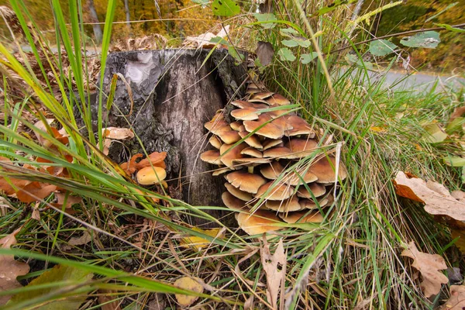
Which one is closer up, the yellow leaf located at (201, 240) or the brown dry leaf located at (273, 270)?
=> the brown dry leaf
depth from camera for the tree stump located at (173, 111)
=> 453 millimeters
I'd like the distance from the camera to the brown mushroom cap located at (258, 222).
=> 365 millimeters
